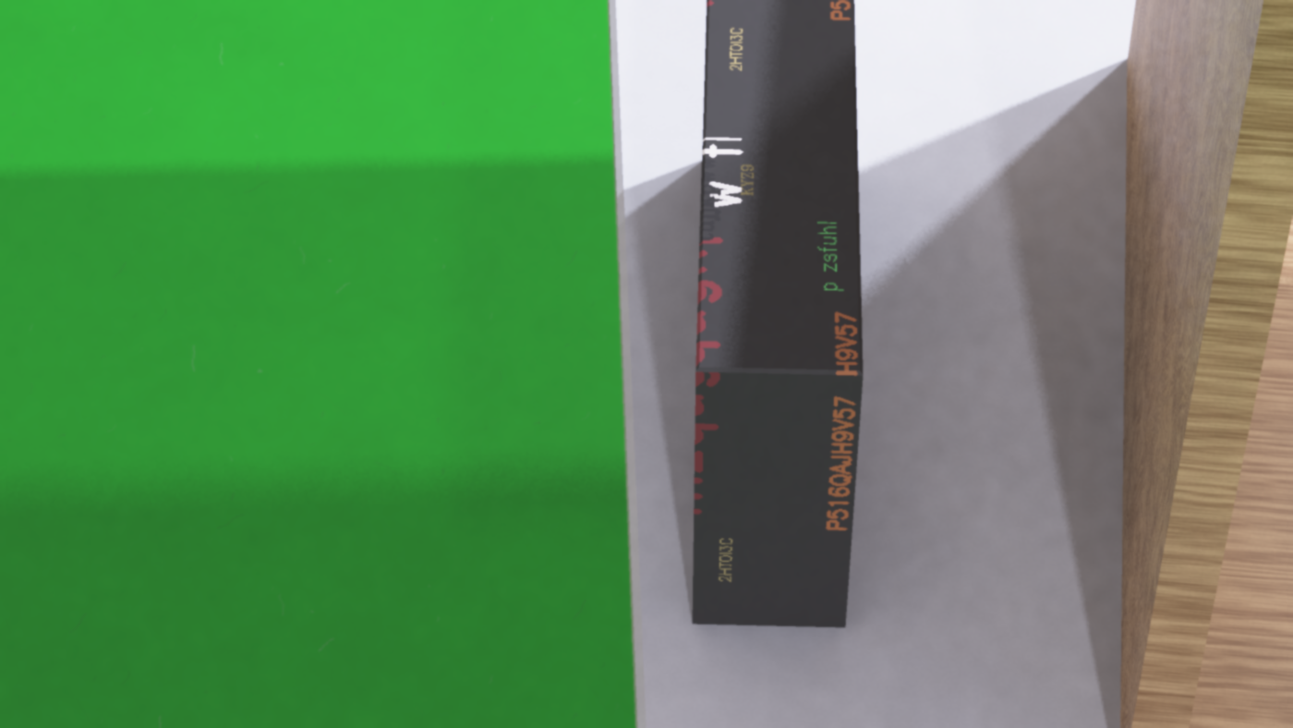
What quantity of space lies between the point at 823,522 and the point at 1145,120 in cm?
16.0

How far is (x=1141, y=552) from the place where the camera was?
73.4 centimetres

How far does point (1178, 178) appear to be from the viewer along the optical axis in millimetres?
717

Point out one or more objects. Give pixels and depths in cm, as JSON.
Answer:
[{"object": "box", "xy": [778, 315], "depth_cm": 72.2}]

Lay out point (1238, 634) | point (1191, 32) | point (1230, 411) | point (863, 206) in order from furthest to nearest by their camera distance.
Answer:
point (863, 206) > point (1238, 634) > point (1191, 32) > point (1230, 411)

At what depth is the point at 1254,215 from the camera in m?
0.605

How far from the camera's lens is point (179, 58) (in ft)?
6.199

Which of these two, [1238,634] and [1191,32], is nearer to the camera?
[1191,32]

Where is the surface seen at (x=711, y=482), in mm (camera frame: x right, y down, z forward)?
(15, 28, 738)

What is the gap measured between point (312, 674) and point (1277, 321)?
82.4cm

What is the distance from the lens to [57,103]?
6.107 ft

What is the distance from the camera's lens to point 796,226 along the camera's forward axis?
0.742 m

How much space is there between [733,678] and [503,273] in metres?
1.010

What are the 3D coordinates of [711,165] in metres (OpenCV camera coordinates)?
(0.016, -0.048, 0.757)

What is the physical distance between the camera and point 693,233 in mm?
874

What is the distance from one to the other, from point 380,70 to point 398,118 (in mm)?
45

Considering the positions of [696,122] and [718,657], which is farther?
[696,122]

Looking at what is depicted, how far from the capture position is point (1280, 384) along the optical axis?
816 millimetres
